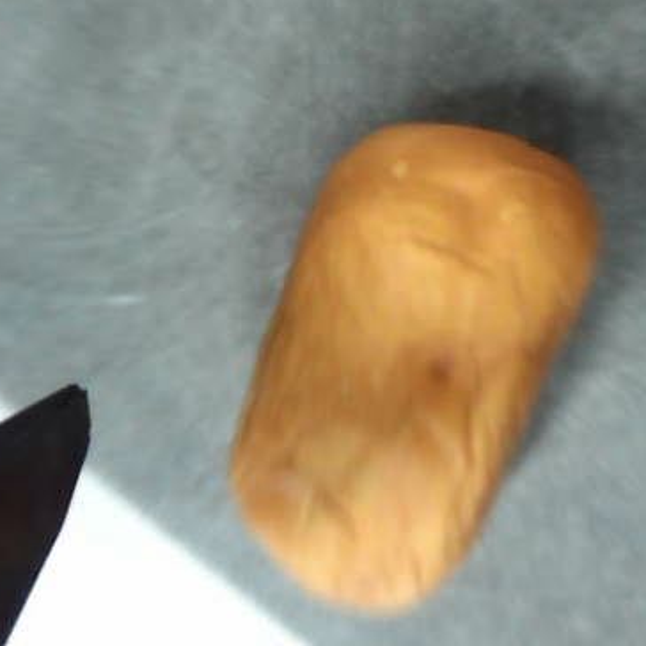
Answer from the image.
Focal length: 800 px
<question>How big is the sideways gap from the hand to the orange-brown potato located at (414, 354), and which way? (in cm)</question>
<answer>Looks like 0.3 cm to the right.</answer>
<question>quick one: wrist camera frame, up or down for the fingers to point at the orange-brown potato located at (414, 354)</question>
<answer>Up, as the camera sees it.</answer>
